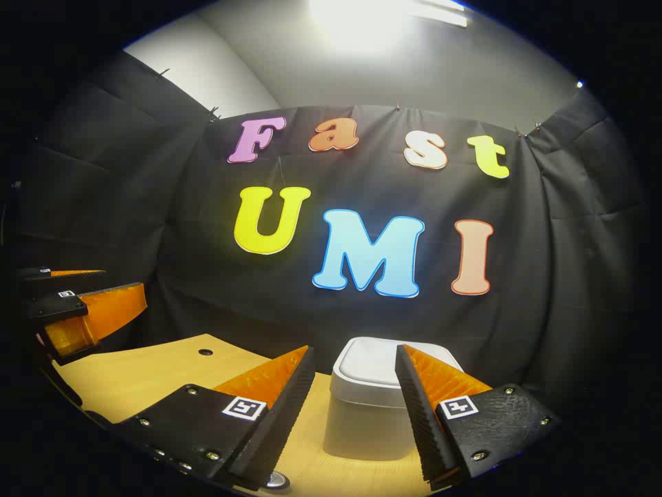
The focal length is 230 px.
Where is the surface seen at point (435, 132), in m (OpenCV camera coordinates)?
(0.421, -0.566, 0.735)

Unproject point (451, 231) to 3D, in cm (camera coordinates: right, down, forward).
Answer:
(40.3, -6.8, 66.1)

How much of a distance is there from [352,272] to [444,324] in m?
0.367

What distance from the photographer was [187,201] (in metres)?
0.849

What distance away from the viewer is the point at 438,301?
24.81 inches

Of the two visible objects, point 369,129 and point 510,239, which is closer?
point 510,239

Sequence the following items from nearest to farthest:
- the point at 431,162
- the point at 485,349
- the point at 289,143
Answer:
the point at 485,349 → the point at 431,162 → the point at 289,143

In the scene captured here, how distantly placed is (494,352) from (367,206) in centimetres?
75.9

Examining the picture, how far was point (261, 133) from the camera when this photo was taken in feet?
2.789

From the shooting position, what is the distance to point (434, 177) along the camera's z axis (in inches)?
27.59

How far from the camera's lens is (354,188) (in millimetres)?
745

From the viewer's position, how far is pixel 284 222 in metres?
0.764

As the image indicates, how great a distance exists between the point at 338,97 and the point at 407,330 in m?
1.329

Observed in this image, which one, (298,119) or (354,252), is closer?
(354,252)

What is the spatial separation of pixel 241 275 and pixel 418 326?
0.648m

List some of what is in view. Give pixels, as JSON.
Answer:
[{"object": "pale wooden desktop", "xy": [150, 376]}]

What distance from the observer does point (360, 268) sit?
0.686 meters

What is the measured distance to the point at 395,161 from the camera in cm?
73.9
